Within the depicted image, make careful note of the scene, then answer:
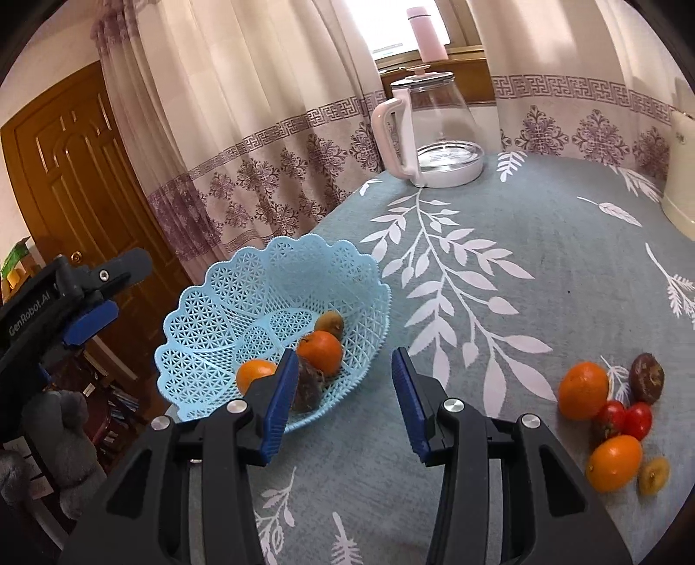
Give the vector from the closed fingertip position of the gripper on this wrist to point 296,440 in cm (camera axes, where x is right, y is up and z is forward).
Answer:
(-3.9, -8.0, 4.9)

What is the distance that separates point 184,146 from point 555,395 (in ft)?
4.438

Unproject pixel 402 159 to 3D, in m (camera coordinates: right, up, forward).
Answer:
(0.096, 0.214, 0.406)

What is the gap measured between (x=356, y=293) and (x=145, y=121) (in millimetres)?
1490

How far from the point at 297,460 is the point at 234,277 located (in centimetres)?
20.6

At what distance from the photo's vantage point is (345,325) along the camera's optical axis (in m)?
0.245

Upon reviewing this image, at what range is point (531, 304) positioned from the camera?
0.194 metres

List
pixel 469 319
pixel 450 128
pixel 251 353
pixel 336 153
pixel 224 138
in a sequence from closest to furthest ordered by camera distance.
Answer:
pixel 469 319
pixel 251 353
pixel 450 128
pixel 336 153
pixel 224 138

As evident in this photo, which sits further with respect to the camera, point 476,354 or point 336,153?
point 336,153

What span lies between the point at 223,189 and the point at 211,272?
0.990 metres

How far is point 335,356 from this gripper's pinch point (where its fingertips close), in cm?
7.2

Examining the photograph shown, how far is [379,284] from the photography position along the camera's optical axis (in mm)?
218

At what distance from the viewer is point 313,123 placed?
620 mm

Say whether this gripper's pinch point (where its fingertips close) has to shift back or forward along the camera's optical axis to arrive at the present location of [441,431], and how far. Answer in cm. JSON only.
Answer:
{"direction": "back", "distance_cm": 6.3}

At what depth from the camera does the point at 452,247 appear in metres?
0.284

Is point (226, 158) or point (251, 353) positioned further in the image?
point (226, 158)

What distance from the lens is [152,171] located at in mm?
1036

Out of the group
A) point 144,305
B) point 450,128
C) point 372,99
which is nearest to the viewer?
point 450,128

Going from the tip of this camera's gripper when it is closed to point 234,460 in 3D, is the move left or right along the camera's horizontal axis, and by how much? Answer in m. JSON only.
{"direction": "left", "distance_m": 0.028}

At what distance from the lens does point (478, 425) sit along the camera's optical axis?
0.204 feet

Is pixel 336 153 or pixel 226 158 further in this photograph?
pixel 226 158

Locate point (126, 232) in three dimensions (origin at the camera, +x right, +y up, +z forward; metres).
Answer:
(-1.357, 0.335, 1.226)

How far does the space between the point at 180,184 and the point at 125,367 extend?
1236 mm

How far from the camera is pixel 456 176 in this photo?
38.7cm

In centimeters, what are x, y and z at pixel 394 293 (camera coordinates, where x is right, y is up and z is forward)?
(4.9, -0.7, 26.3)

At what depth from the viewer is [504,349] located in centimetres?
17.8

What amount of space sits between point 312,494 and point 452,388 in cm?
12.5
